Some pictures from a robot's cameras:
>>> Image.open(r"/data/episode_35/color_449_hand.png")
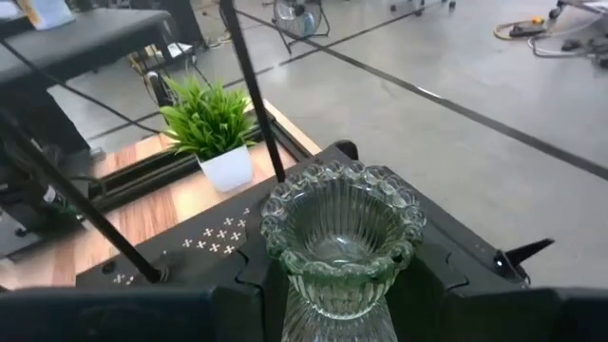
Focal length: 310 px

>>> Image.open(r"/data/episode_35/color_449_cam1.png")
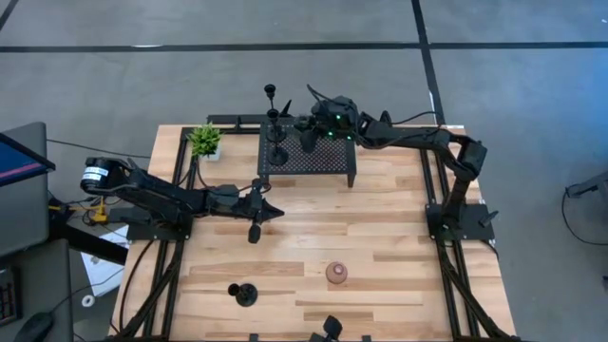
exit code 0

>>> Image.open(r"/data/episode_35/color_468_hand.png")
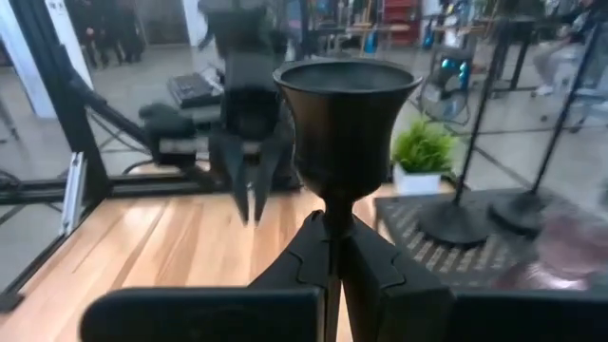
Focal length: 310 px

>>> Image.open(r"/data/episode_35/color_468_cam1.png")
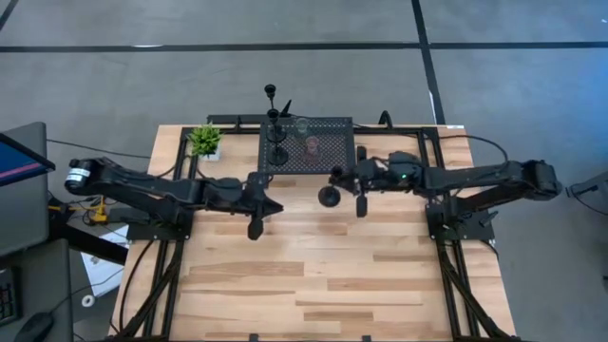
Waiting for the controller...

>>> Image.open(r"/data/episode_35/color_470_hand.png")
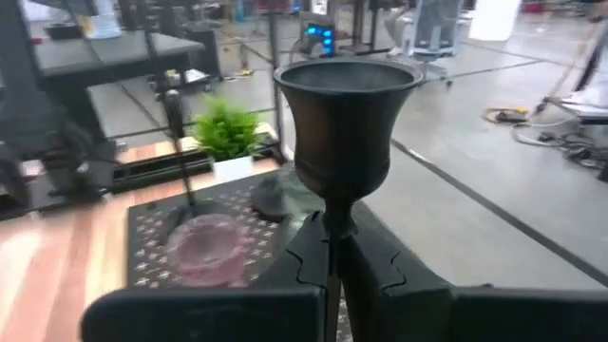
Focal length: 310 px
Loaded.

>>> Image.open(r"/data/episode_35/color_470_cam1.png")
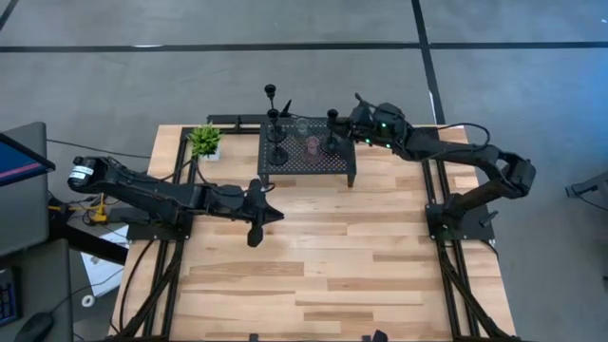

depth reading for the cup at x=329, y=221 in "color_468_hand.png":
0.09 m
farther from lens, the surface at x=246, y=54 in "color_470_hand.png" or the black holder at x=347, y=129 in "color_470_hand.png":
the surface at x=246, y=54 in "color_470_hand.png"
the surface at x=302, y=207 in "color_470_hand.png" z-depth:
0.19 m
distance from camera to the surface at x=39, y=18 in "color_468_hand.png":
0.47 m
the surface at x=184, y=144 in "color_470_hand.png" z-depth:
0.68 m
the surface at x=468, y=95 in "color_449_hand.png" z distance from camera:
2.00 m
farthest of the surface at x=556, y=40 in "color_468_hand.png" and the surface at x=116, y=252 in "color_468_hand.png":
the surface at x=556, y=40 in "color_468_hand.png"
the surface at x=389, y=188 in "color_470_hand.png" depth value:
1.94 m
